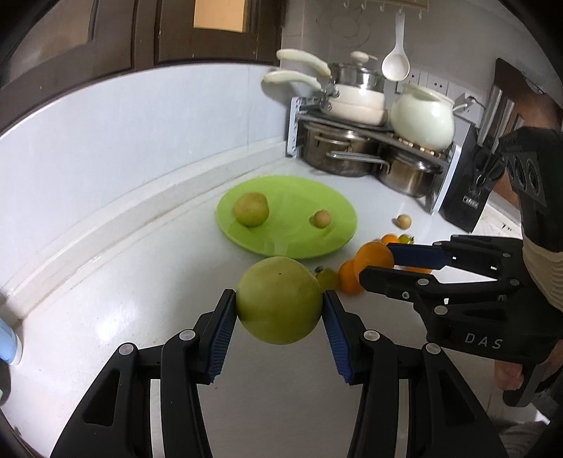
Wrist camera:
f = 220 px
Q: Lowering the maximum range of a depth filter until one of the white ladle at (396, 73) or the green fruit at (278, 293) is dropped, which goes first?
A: the white ladle
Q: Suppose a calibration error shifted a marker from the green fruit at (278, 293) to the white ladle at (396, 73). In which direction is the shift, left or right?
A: right
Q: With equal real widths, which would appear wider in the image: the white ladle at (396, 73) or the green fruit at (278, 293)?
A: the green fruit
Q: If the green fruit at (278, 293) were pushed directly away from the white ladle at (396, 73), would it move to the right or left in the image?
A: left
